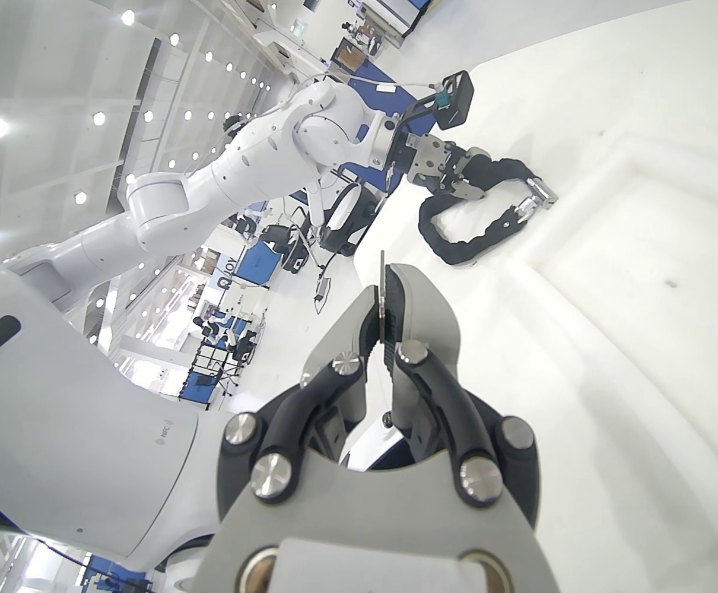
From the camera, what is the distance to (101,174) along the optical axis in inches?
168.74

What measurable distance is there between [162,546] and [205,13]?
7.052 m

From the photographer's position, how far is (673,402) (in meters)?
0.170

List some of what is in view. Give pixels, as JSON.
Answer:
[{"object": "key", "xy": [382, 266]}]

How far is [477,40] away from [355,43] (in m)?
3.782

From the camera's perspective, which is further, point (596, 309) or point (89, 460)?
point (89, 460)

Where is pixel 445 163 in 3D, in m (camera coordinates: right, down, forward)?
(0.130, -0.193, 0.398)

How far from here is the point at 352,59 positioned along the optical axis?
4.759 m

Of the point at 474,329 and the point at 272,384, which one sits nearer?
the point at 474,329

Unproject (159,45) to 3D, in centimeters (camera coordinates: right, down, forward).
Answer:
(-307.3, -384.6, 401.9)

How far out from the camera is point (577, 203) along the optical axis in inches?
10.97

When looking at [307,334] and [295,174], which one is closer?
[295,174]

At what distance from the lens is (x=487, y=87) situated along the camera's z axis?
0.555m

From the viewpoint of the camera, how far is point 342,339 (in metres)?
0.097

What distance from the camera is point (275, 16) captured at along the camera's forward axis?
222.85 inches

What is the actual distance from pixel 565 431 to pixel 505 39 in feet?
9.058

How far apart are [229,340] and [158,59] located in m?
4.571

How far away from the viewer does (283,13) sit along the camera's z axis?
5571 mm
